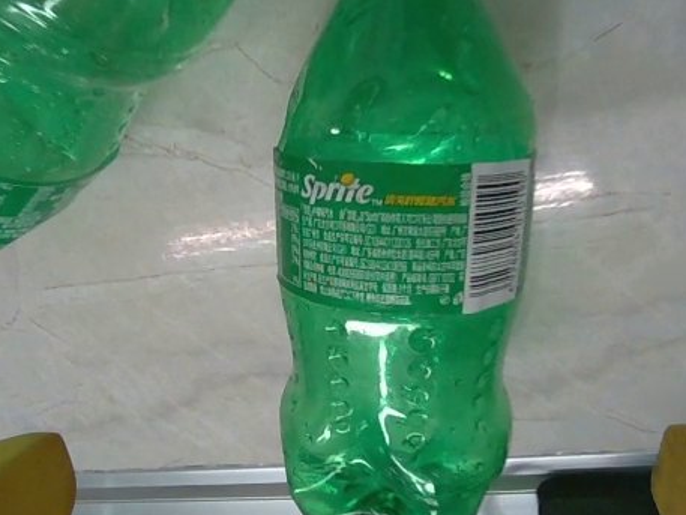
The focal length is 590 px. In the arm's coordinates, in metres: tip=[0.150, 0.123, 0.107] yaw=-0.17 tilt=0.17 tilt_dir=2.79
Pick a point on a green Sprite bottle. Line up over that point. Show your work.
Green Sprite bottle: at (397, 269)
Spot straight below the gripper: (386, 340)
Gap right in the image: about 0.001 m
Gap up in the image: about 0.016 m
Image right, in the arm's axes = (cos(yaw), sin(yaw)) = (cos(-0.17), sin(-0.17)) = (0.986, -0.169)
Image up, in the arm's axes = (-sin(yaw), cos(yaw)) = (0.169, 0.986)
Move = gap right * image right + gap up * image up = 0.001 * (0.986, -0.169) + 0.016 * (0.169, 0.986) = (0.004, 0.016) m
Goal = tip + move = (0.150, 0.123) + (0.004, 0.016) = (0.154, 0.139) m
Distance to move = sqrt(0.004^2 + 0.016^2) = 0.016 m
Lined up already (within 0.02 m)? 0.016 < 0.02, so yes
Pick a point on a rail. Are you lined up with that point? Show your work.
Rail: at (179, 509)
Spot straight below the gripper: (386, 340)
Gap right in the image: about -0.100 m
Gap up in the image: about -0.145 m
Image right, in the arm's axes = (cos(yaw), sin(yaw)) = (cos(-0.17), sin(-0.17)) = (0.986, -0.169)
Image up, in the arm's axes = (-sin(yaw), cos(yaw)) = (0.169, 0.986)
Move = gap right * image right + gap up * image up = -0.100 * (0.986, -0.169) + (-0.145) * (0.169, 0.986) = (-0.123, -0.126) m
Goal = tip + move = (0.150, 0.123) + (-0.123, -0.126) = (0.027, -0.003) m
Distance to move = sqrt((-0.123)^2 + (-0.126)^2) = 0.176 m
Lined up (within 0.02 m)? 0.176 >= 0.02, so no
